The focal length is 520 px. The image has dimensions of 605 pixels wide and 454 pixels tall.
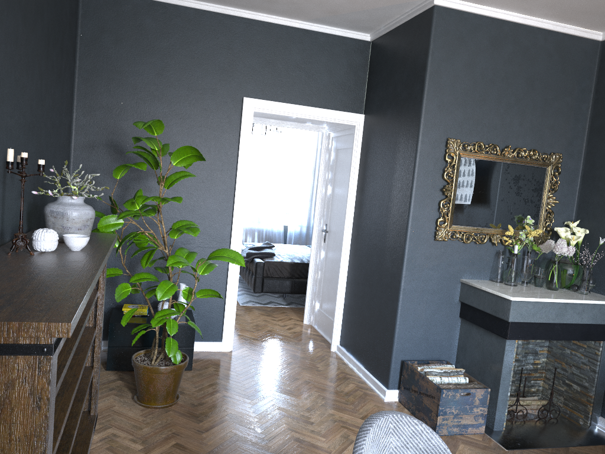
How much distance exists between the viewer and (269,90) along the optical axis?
15.2ft

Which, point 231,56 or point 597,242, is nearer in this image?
point 597,242

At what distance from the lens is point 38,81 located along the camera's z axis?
2.93m

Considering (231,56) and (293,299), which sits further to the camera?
(293,299)

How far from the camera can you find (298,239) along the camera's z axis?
9647 mm

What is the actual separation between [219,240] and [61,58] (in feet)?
6.20

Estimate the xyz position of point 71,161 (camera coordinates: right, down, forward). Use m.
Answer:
(-1.88, -0.60, 4.26)

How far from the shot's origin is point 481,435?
3585mm

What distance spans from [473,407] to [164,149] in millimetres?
2736

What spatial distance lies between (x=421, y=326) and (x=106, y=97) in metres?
3.12

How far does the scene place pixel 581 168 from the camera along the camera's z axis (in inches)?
168

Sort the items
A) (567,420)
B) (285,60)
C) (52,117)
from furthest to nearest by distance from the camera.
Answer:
1. (285,60)
2. (567,420)
3. (52,117)

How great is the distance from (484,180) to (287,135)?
227 inches

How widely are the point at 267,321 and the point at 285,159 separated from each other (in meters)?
4.19

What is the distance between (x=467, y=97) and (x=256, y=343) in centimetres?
292

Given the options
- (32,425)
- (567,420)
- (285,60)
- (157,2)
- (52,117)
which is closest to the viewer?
(32,425)

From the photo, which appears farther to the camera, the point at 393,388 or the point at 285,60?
the point at 285,60

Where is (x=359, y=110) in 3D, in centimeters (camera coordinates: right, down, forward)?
(53, -117, 489)

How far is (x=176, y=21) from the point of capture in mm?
4353

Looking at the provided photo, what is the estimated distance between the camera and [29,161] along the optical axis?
2867 mm

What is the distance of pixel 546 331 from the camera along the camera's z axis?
3.65m

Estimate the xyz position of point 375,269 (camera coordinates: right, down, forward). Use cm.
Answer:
(61, 29, 441)

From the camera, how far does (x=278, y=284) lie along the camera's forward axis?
6683 millimetres
